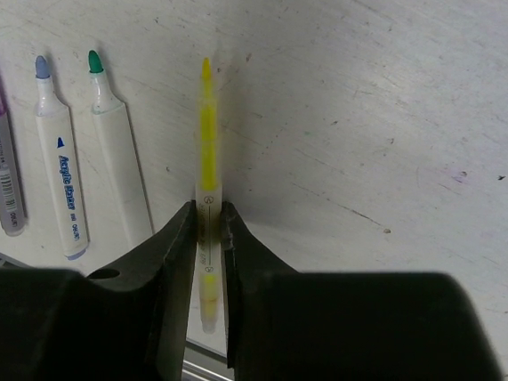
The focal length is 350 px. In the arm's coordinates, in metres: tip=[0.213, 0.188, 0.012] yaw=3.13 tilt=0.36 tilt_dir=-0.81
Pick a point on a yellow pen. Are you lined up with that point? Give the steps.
Yellow pen: pixel (208, 175)
Spot straight below the gripper: (208, 211)
Error right in the picture ≈ 0.002 m
Error up in the picture ≈ 0.022 m
Picture right, in the arm's axes = (cos(yaw), sin(yaw)) = (cos(3.13), sin(3.13)) = (-1.000, 0.012)
Picture up, in the arm's axes = (-sin(yaw), cos(yaw)) = (-0.012, -1.000)
Move = error right · picture right + error up · picture up = 0.002 · (-1.000, 0.012) + 0.022 · (-0.012, -1.000) = (-0.002, -0.022) m
Target = tip + move = (0.213, 0.188) + (-0.002, -0.022) = (0.211, 0.166) m
Length of the move = √((-0.002)² + (-0.022)²) = 0.022 m
Lined up (within 0.02 m)? 0.022 ≥ 0.02, so no
